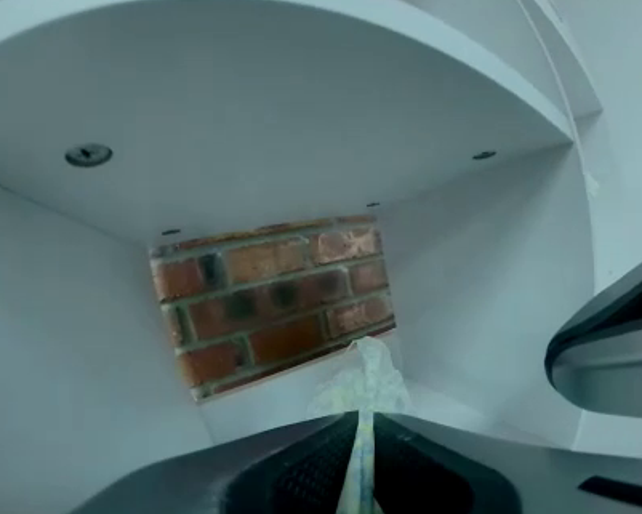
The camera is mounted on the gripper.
Operator: camera to the brick wall at pixel column 274, row 301 distance pls
Robot: About 34.8 centimeters
Operator: Measured from the camera, is point column 437, row 197 farther than point column 429, row 133?
Robot: Yes
Operator: What's the distance to point column 586, row 285 from the camera position?
Robot: About 9.7 centimeters
Operator: Could you estimate how far point column 554, row 399 is from the camera?
Robot: About 11.1 centimeters
Operator: Where along the depth axis is point column 573, row 173, counting from the camera?
Robot: About 9.8 centimeters
